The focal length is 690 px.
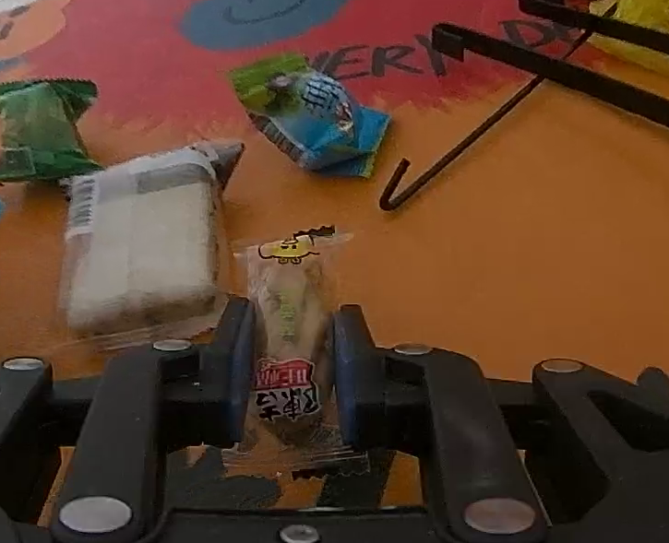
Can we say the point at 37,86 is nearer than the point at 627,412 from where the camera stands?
No

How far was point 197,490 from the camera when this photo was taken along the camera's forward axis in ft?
0.574

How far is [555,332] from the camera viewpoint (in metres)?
0.188

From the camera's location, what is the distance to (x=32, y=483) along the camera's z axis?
8.0cm

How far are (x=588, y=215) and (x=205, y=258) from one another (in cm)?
12.2

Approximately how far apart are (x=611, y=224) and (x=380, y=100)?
0.111 meters

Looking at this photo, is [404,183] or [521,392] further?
[404,183]

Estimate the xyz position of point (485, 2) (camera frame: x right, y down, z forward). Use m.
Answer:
(0.074, -0.127, 0.307)

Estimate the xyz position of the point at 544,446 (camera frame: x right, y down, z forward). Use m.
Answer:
(0.028, 0.024, 0.087)

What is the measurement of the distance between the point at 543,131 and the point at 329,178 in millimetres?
81

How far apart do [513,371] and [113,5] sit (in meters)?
0.346

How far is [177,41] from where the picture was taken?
0.344 meters

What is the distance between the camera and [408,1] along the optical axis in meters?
0.321

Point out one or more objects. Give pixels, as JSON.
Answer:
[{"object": "clear-wrapped snack", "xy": [292, 328]}]

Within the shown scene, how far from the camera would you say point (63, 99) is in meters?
0.278

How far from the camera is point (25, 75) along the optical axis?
36.2 cm

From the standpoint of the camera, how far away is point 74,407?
3.51 inches

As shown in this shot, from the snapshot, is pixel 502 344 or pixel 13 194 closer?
pixel 502 344
